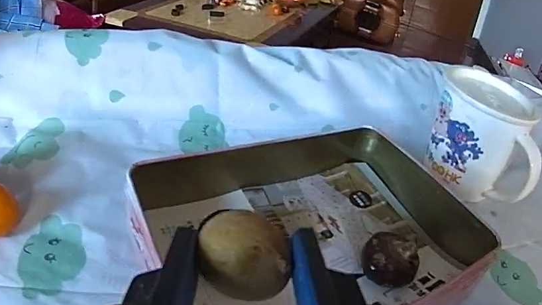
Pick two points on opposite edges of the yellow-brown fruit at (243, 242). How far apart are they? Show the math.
Actual size ≈ 2.6 cm
Opposite edges: (243, 209), (243, 300)
Size in pixels = 300 - 209 = 91 px
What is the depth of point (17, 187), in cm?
26.8
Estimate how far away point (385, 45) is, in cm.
314.0
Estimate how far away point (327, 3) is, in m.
2.303
